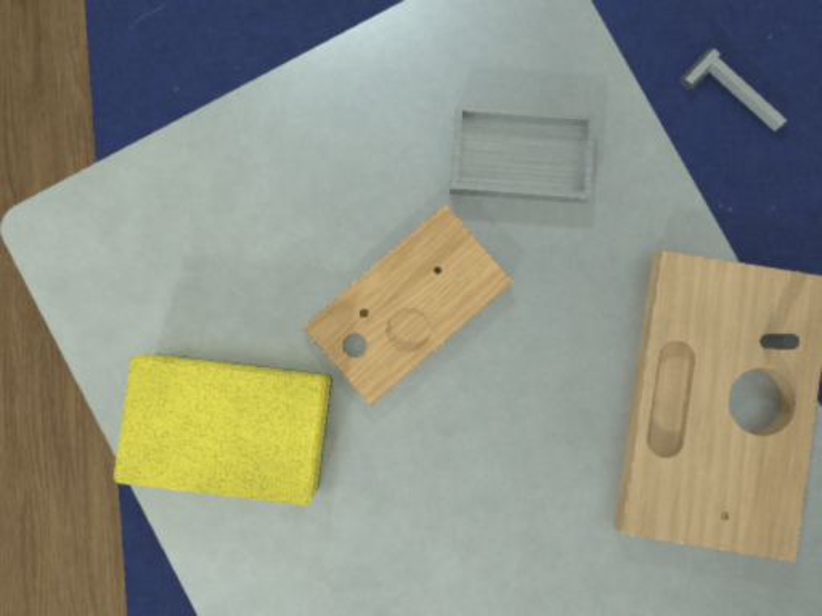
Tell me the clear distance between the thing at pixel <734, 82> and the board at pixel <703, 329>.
84 mm.
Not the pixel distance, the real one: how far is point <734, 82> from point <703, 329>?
149 mm.
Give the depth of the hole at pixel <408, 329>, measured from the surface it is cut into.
3 mm.
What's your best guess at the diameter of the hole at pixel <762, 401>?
39 mm.
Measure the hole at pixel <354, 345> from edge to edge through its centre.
14 mm.
